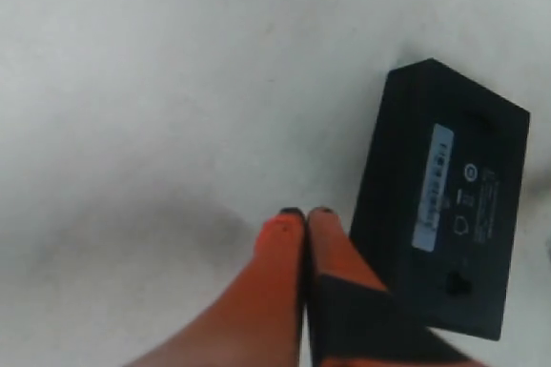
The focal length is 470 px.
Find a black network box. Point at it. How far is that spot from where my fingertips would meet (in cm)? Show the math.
Where the fingertips would meet: at (310, 242), depth ≈ 12.0 cm
Black network box: at (435, 216), depth ≈ 13.8 cm
Ahead = object depth - fingertip depth = 13.8 - 12.0 = 1.8 cm
Right of the fingertips ≈ 3.7 cm
Down from the fingertips ≈ -0.3 cm
Distance = √(ahead² + right² + down²) = √(1.8² + 3.7² + (-0.3)²) = 4.1 cm
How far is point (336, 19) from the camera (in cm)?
16.0
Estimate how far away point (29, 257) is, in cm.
10.8
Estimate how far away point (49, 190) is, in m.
0.112
